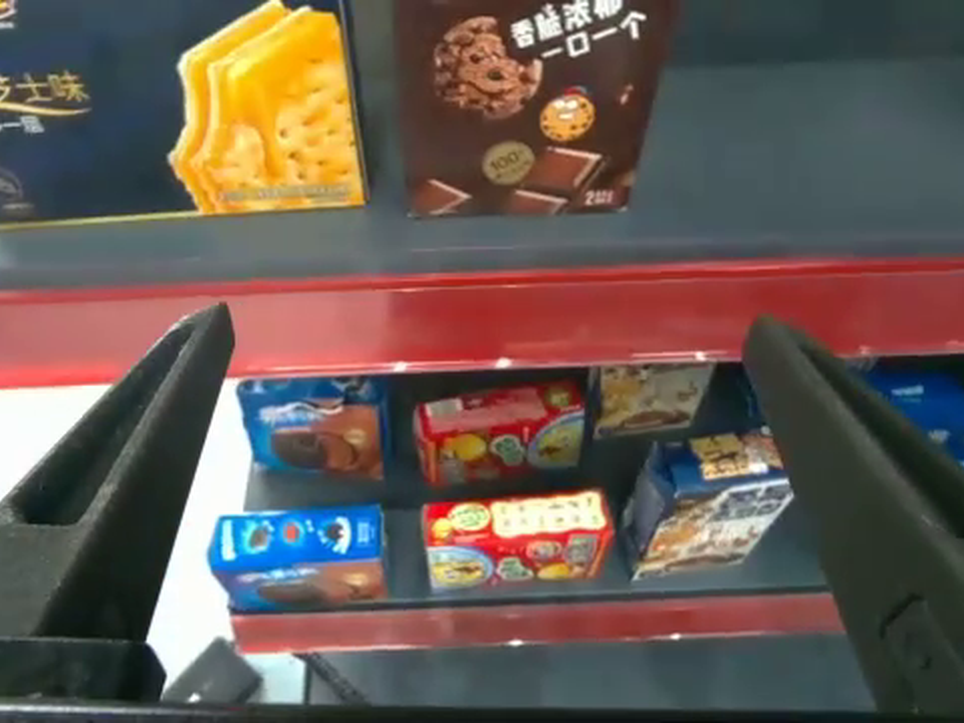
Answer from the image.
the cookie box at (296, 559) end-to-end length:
12.9 cm.
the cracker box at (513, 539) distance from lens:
51.2 cm.
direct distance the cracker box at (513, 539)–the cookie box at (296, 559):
16.7 cm.
